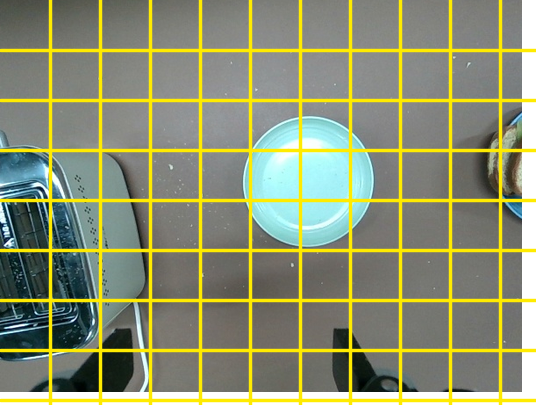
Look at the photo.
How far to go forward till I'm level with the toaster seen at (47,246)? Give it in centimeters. 24.0 cm
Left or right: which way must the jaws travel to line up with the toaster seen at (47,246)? left
